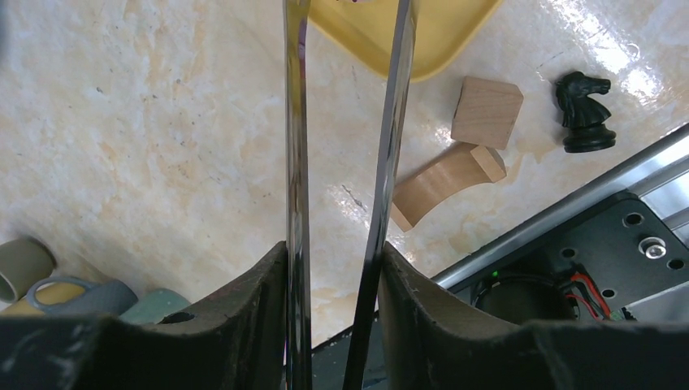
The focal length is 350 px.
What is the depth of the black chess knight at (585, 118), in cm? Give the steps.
True size ≈ 4.2 cm
Edge pixels: (581, 72), (588, 151)
Size in the image = sqrt((588 - 581)^2 + (151 - 72)^2) = 79 px
Distance from the camera = focal length * true size / size in the image = 350 * 4.2 / 79 = 18.6 cm
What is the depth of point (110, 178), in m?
0.338
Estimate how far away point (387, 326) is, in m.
0.108
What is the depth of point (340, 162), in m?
0.257
